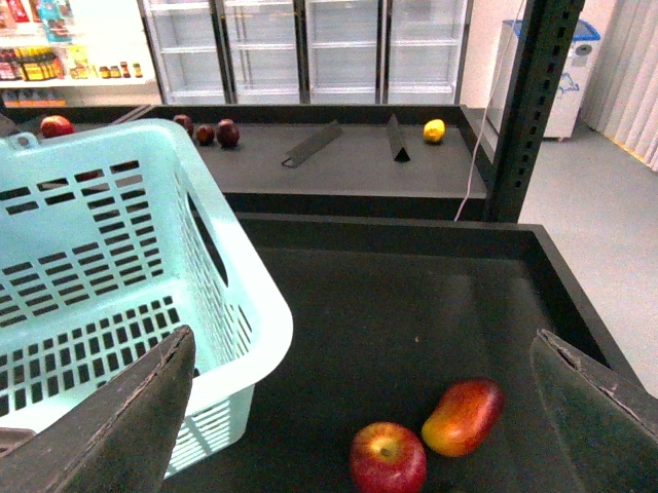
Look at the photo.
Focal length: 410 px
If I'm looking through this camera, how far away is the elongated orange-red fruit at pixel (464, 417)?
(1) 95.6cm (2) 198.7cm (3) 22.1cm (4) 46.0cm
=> 4
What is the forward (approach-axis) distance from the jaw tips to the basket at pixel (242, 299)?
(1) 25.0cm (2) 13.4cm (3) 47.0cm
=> 2
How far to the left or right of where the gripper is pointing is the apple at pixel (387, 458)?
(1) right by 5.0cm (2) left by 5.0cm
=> 1
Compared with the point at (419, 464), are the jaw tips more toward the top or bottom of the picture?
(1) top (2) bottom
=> 1
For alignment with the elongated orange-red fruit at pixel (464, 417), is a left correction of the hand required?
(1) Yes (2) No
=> 2
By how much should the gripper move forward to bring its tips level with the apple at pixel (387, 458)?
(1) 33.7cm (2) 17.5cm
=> 2
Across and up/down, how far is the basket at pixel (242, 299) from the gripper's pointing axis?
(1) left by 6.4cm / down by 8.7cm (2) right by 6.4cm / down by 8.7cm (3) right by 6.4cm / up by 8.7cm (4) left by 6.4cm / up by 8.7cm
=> 1
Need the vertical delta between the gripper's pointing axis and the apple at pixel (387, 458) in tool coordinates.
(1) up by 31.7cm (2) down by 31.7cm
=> 2
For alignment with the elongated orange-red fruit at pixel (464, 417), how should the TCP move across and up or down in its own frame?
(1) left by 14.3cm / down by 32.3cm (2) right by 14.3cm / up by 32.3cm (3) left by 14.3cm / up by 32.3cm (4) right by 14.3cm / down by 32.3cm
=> 4
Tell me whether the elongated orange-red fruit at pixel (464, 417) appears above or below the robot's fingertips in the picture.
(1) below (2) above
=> 1
